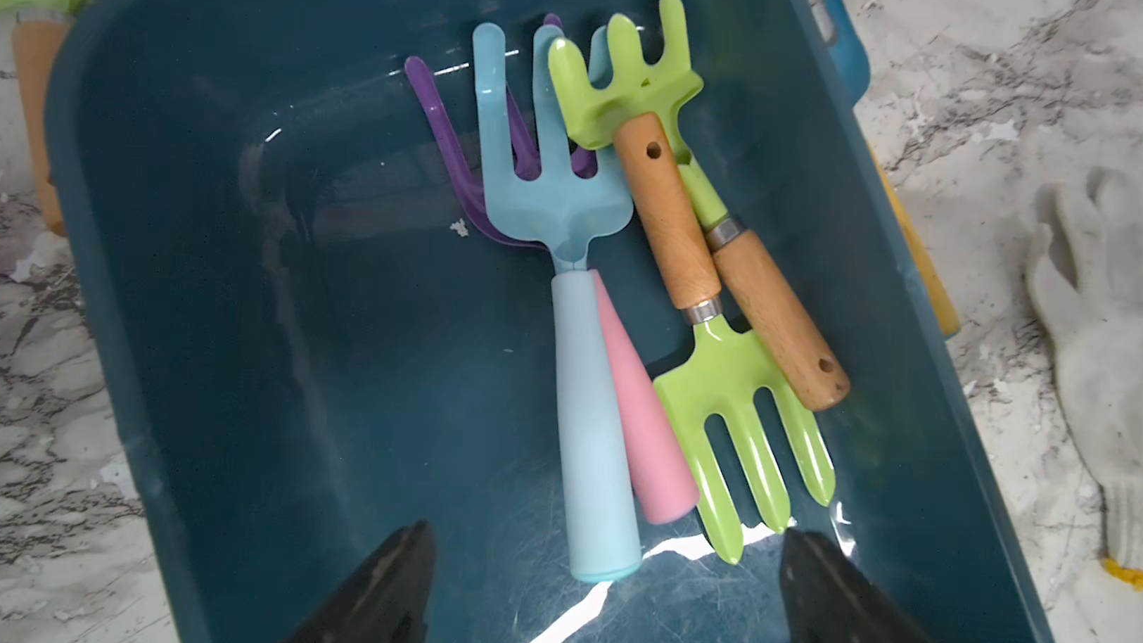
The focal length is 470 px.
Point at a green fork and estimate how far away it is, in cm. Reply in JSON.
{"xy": [743, 412], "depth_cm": 22.1}
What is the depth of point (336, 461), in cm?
19.4
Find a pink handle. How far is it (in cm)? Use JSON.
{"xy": [634, 429], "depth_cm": 17.9}
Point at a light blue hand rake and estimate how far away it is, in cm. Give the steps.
Position in the image: (581, 361)
Edge pixels: (533, 94), (641, 556)
Size in the image = √((641 − 533)² + (556 − 94)²) = 474 px
Actual size ≈ 18.5 cm
Distance from the camera = focal length × actual size ÷ size in the image = 470 × 18.5 ÷ 474 = 18.3 cm
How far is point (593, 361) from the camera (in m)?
0.176
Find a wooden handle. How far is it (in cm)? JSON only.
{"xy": [669, 214], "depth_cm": 20.0}
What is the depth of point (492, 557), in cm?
20.3
